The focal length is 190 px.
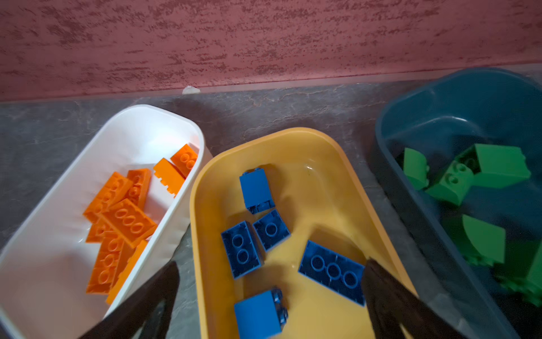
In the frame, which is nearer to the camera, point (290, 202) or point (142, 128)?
point (290, 202)

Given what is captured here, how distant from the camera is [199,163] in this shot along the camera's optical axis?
21.1cm

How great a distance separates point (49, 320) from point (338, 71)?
1.551 ft

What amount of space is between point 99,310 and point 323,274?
264mm

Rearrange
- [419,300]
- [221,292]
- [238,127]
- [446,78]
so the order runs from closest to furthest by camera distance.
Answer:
[419,300], [221,292], [446,78], [238,127]

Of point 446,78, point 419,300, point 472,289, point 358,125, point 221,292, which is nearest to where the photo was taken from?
point 419,300

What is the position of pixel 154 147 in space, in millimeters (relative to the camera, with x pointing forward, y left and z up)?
(308, 182, 26)

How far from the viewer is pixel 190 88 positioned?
380 mm

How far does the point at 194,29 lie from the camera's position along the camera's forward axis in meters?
0.281

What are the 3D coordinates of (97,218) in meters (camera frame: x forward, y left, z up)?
(0.249, 0.222, -0.066)

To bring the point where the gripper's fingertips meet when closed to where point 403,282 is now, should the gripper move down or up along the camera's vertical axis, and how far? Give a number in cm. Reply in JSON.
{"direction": "down", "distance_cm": 3.2}

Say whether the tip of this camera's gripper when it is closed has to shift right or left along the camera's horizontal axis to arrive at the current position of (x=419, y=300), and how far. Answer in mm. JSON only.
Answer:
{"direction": "right", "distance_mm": 56}

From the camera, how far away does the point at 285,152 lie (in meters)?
0.233

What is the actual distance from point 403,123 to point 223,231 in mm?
254

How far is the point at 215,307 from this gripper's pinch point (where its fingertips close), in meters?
0.109

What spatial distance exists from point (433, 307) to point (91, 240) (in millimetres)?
401

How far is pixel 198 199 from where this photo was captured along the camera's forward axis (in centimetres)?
20.0

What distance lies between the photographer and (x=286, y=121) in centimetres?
29.4

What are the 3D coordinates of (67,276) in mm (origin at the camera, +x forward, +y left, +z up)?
(244, 258, -135)

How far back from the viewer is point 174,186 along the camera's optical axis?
243 millimetres

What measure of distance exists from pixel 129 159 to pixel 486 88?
468mm

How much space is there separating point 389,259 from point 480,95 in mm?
211

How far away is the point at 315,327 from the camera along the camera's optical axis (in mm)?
189

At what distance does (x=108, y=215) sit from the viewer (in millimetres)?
235

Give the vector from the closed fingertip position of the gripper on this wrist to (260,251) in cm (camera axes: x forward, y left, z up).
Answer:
(12.8, 0.7, -4.4)
